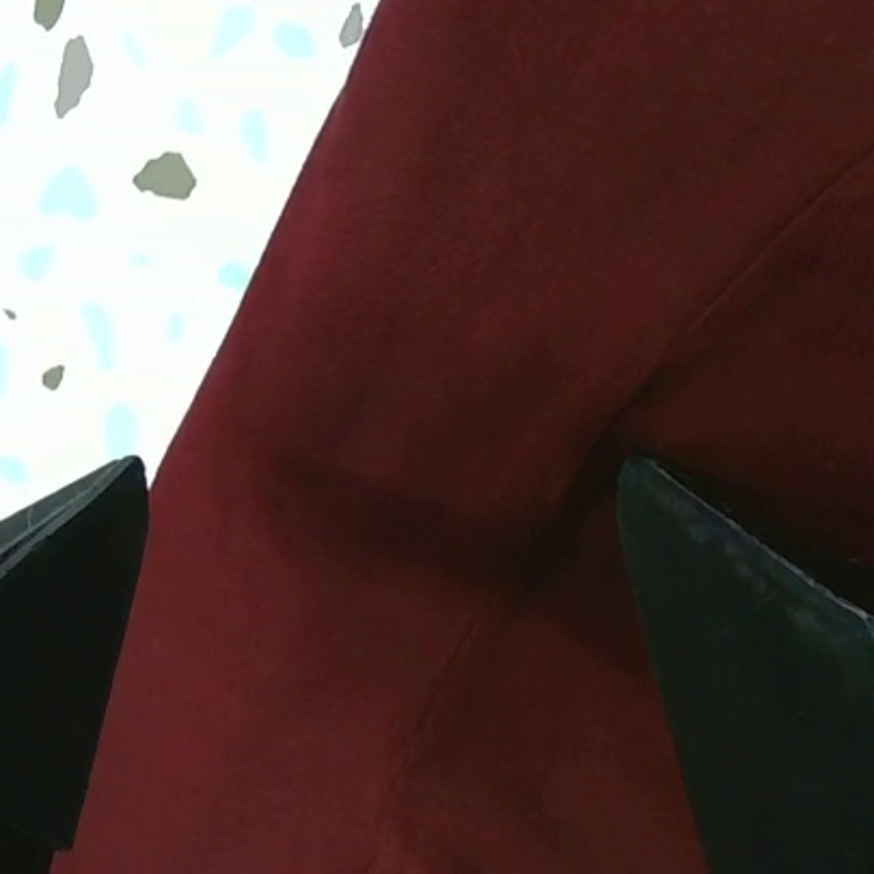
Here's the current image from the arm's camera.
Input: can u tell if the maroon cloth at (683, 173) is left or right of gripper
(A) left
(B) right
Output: B
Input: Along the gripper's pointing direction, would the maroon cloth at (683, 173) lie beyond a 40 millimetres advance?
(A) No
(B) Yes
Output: A
